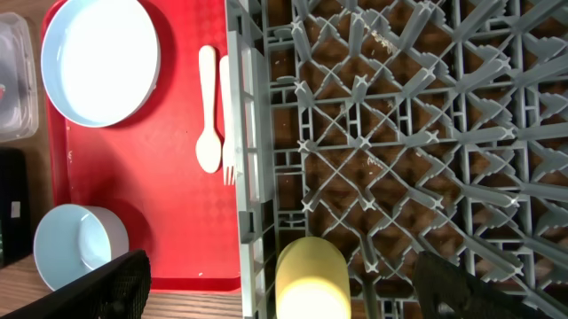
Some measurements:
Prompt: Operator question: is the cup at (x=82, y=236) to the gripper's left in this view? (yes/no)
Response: yes

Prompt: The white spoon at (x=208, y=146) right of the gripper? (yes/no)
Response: no

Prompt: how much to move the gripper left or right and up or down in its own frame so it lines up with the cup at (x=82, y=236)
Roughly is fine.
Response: left 29 centimeters / down 20 centimeters

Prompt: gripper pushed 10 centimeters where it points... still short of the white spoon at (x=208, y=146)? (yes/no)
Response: yes

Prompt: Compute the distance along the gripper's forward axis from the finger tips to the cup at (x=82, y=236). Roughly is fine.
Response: about 25 centimeters

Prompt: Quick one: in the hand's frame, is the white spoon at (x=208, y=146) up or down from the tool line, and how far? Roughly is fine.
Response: down 6 centimeters

